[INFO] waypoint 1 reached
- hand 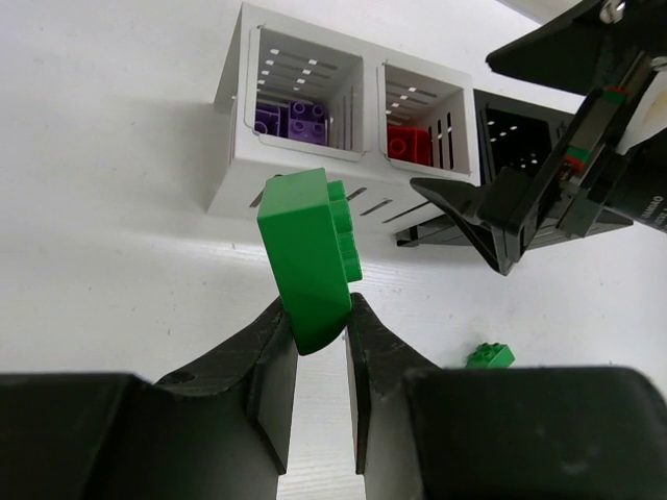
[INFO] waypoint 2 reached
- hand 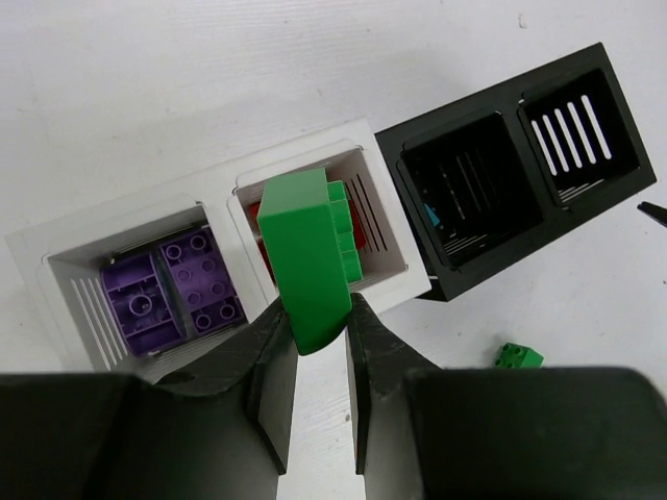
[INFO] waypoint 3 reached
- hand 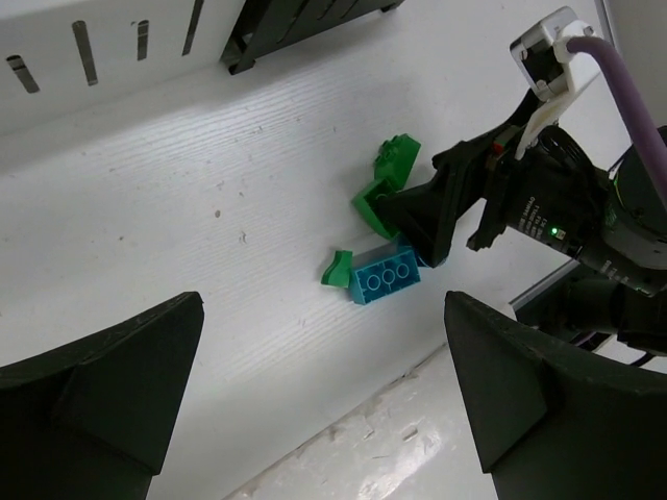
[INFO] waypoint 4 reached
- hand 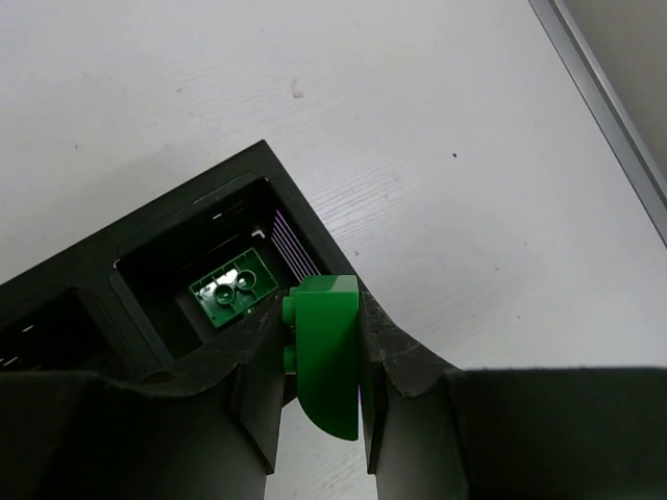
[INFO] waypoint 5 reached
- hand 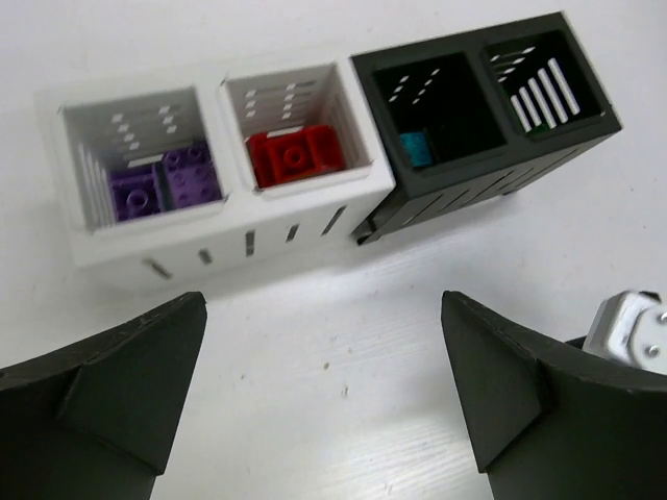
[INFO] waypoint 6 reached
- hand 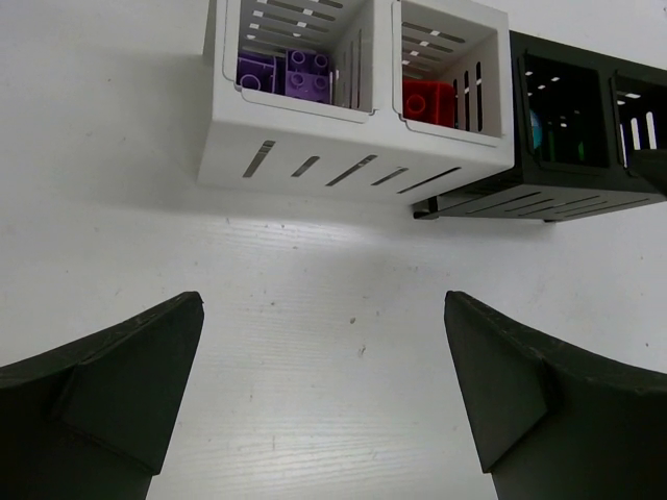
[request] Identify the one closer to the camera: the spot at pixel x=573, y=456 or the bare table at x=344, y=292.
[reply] spot at pixel x=573, y=456
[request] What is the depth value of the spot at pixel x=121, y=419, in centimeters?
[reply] 10
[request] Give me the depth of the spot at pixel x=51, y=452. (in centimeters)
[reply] 7
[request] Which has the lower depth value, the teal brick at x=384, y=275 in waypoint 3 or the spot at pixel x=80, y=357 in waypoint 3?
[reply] spot at pixel x=80, y=357 in waypoint 3
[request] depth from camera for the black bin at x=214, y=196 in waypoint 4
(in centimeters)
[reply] 18
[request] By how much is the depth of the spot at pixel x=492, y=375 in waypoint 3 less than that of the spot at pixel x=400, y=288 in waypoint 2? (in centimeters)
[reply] 13
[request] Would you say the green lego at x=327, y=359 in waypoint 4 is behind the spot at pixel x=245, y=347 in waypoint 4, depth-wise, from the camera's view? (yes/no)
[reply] yes
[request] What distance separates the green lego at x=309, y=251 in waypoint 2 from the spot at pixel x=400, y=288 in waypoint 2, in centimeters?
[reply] 13
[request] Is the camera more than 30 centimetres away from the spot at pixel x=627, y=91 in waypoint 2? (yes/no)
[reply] yes
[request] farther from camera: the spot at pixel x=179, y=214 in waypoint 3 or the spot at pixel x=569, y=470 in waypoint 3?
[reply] spot at pixel x=179, y=214 in waypoint 3
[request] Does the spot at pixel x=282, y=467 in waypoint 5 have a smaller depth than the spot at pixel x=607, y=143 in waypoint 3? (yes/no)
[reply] yes
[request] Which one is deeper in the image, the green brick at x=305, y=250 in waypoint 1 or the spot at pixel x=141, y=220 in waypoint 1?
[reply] spot at pixel x=141, y=220 in waypoint 1
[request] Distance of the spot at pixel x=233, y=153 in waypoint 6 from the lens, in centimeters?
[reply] 24
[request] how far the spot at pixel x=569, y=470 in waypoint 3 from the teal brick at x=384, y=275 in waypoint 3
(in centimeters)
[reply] 30
